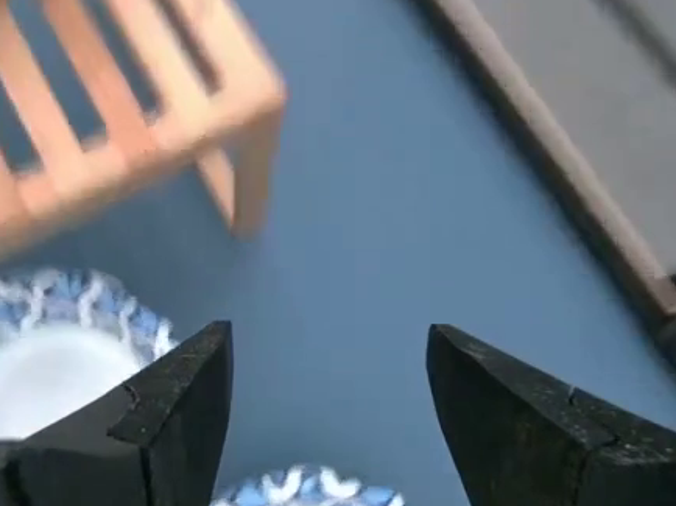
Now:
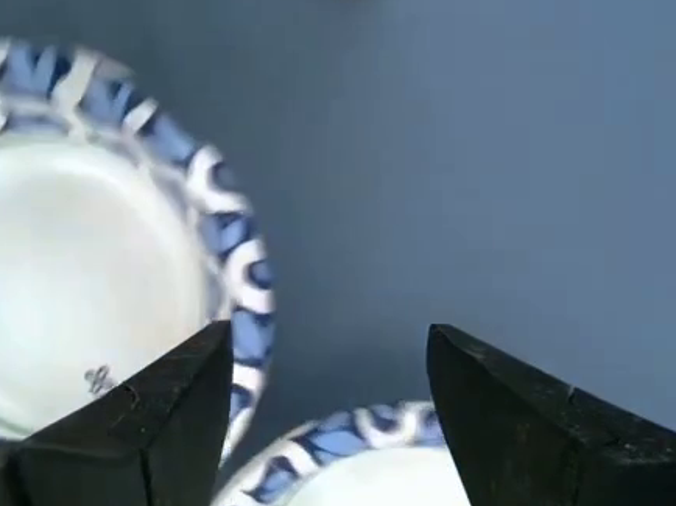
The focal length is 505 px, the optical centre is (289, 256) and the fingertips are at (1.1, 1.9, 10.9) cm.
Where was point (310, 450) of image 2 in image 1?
out of view
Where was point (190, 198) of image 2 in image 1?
[156, 353]
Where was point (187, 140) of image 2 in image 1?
[156, 320]
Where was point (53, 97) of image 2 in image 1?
[79, 301]
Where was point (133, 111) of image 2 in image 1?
[126, 305]
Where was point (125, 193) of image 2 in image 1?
[108, 358]
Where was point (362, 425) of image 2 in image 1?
[264, 488]
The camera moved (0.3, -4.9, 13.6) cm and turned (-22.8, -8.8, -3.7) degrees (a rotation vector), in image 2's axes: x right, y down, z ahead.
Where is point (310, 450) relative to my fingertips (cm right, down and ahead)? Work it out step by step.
In image 1: out of view, so can't triangulate
Estimated depth ≈ 18.0 cm
Right of the camera = (x − centre x) × depth / focal length = (310 − 289) × 18.0 / 505 = 0.7 cm
Down from the camera = (y − centre y) × depth / focal length = (450 − 256) × 18.0 / 505 = 6.9 cm
Offset = (right, down, depth) − fingertips = (0.7, 6.9, 18.0) − (1.1, 1.9, 10.9) = (-0.4, 5.0, 7.1) cm
Between the fingers? no
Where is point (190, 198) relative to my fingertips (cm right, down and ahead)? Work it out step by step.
In image 1: (156, 353)
Lens distortion: small
With the camera's turn undone = (156, 353) rotated by (22.8, 8.8, 3.7) degrees = (237, 143)
Shift in y = 143 − 198 = -55 px
Pixels from centre = 143 − 256 = -113 px
Depth = (focal length × move down − pixels from centre × move ahead) / shift = (505 × (-4.9) − (-113) × 13.6) / (-55) = (-2474.5 − (-1536.8)) / (-55) = -937.7 / (-55) = 17.0 cm
Right of the camera = (x − centre x) × depth / focal length = (190 − 289) × 17.0 / 505 = -3.3 cm
Down from the camera = (y − centre y) × depth / focal length = (198 − 256) × 17.0 / 505 = -2.0 cm
Offset = (right, down, depth) − fingertips = (-3.3, -2.0, 17.0) − (1.1, 1.9, 10.9) = (-4.4, -3.9, 6.1) cm
Between the fingers? no
